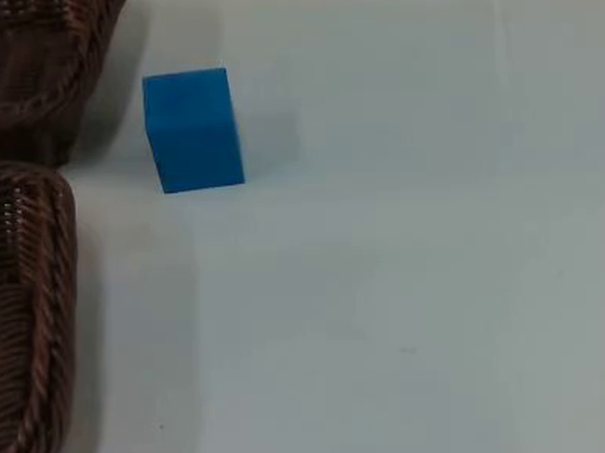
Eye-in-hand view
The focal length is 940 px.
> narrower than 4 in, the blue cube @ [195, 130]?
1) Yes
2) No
1
